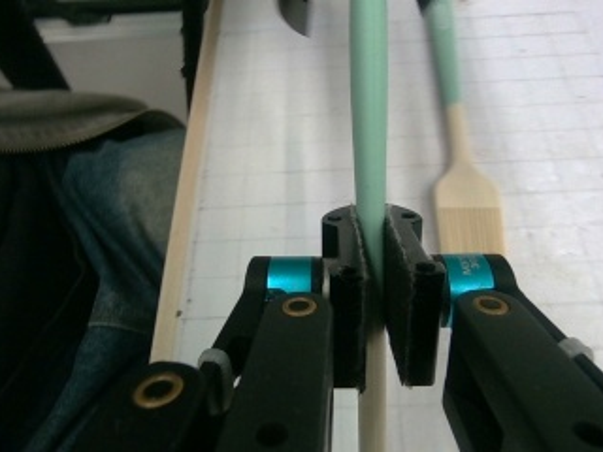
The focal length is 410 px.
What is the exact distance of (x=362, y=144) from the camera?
0.297 ft

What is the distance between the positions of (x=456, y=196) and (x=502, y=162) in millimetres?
39

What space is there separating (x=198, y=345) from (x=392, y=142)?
14.6 centimetres

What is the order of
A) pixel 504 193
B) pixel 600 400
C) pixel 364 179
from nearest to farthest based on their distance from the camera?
pixel 600 400, pixel 364 179, pixel 504 193

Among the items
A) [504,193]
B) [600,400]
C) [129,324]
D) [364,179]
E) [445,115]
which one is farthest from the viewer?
[129,324]

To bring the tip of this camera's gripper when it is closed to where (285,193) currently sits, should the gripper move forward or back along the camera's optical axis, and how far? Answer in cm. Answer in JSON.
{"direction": "forward", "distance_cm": 10.9}

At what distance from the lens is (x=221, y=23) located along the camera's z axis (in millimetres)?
292

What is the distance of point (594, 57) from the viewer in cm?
24.0

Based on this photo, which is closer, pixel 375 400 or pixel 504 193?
pixel 375 400

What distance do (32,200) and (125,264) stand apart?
0.254 feet

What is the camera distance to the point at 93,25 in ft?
4.495

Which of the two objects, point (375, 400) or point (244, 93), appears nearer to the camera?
point (375, 400)

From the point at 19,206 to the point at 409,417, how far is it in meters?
0.286

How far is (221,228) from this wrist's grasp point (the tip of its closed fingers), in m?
0.118

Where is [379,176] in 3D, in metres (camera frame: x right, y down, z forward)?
(0.018, -0.011, 0.093)

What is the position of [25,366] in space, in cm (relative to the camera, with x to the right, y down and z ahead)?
(-16.7, 8.5, 25.8)

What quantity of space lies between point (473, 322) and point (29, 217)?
313 millimetres

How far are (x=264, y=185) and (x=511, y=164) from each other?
13.3 cm

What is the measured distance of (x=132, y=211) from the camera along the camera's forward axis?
1.042 feet

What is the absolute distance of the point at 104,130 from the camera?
36.8cm

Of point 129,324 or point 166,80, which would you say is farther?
point 166,80

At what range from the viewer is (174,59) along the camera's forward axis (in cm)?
125.2

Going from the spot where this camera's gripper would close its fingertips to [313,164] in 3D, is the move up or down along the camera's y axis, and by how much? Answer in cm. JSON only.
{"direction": "up", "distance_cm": 4.0}

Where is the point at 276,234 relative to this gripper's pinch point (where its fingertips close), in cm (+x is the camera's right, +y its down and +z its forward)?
(-2.8, -0.2, 9.8)

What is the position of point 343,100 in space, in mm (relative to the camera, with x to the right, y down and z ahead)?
(26, -76, 246)

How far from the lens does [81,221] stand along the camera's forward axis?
321 mm

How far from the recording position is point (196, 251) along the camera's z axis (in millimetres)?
210
